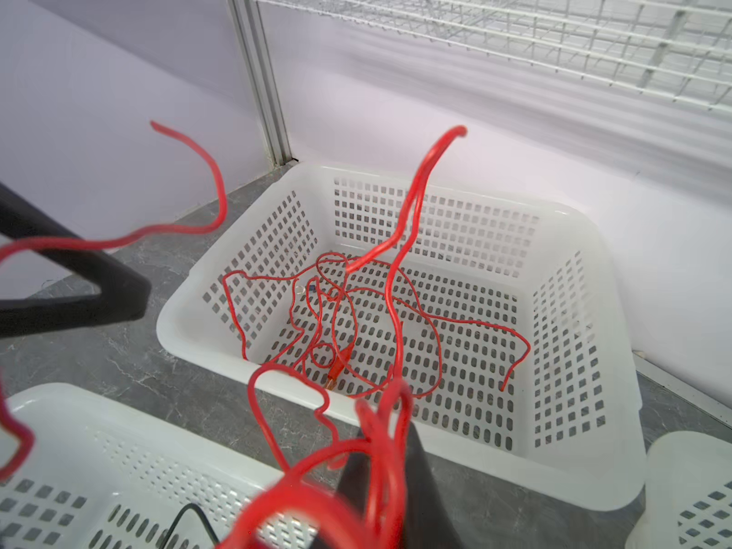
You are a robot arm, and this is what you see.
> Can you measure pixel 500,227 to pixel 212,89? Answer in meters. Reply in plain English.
distance from pixel 500,227 to pixel 212,89 is roughly 0.500 metres
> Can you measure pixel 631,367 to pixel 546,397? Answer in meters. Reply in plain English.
distance from pixel 631,367 to pixel 546,397 is roughly 0.078 metres
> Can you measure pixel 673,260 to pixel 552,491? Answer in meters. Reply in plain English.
distance from pixel 673,260 to pixel 552,491 is roughly 0.248 metres
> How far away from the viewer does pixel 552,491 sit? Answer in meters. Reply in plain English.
The estimated depth of pixel 552,491 from the camera is 0.166 metres.
